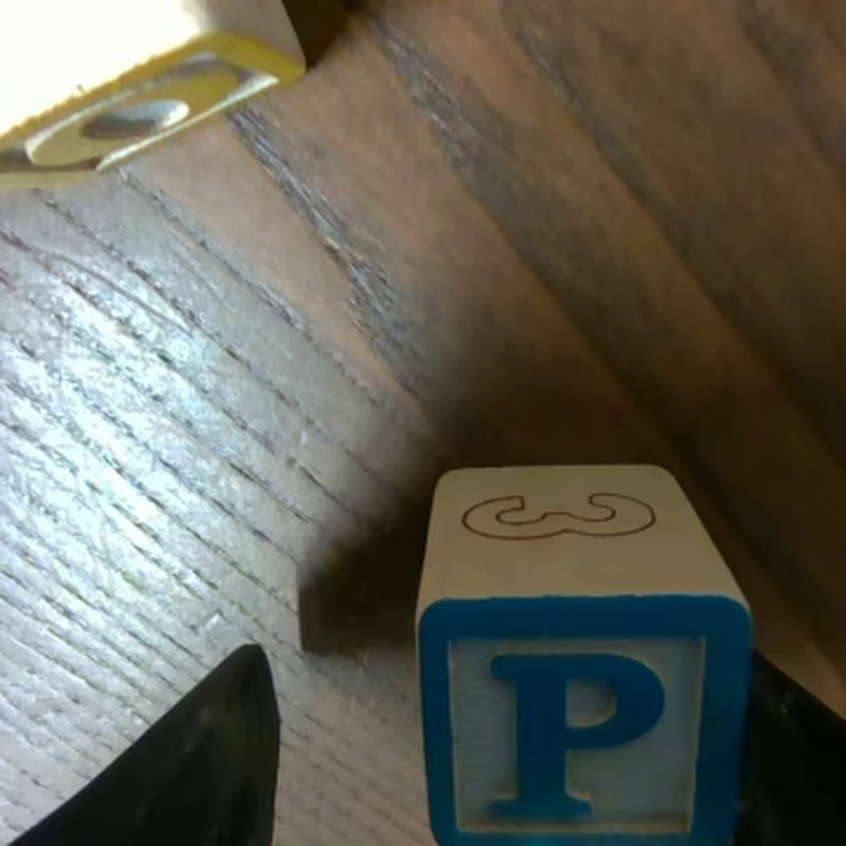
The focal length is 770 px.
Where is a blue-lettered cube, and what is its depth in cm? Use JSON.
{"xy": [583, 607], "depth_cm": 6.8}
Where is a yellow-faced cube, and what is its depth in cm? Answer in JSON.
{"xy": [3, 92], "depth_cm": 5.4}
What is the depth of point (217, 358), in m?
0.091
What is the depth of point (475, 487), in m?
0.089
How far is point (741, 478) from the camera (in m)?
0.093
